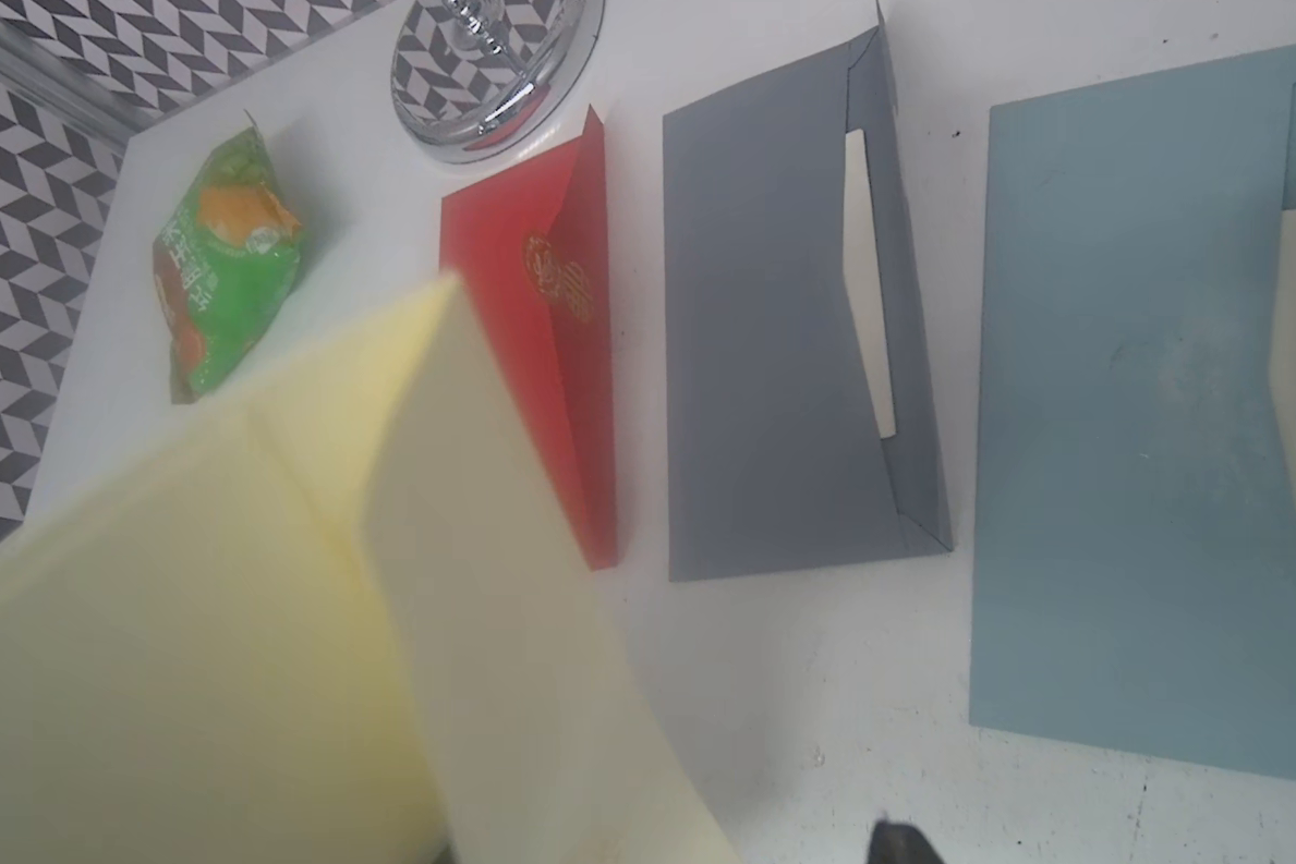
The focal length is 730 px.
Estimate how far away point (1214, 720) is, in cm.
20.8
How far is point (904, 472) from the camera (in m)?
0.267
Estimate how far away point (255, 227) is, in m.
0.450
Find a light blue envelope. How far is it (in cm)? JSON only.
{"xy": [1151, 460], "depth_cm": 23.3}
